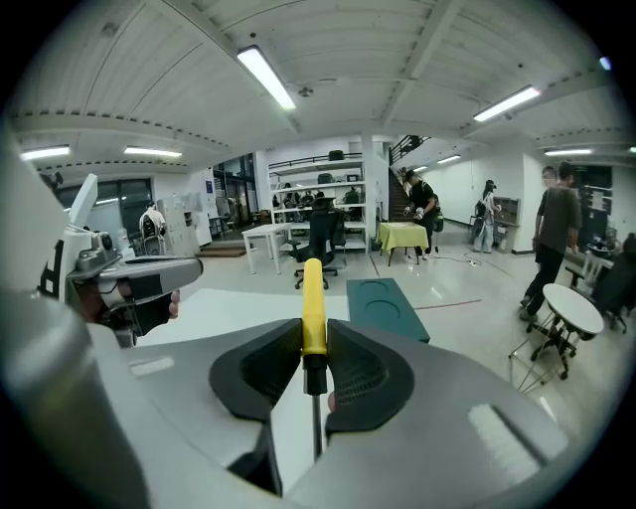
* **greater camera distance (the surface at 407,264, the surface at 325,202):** The surface at 407,264
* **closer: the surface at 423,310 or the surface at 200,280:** The surface at 423,310
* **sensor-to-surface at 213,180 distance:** 4.7 m
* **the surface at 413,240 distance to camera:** 2.1 m
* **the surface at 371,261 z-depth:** 2.6 m
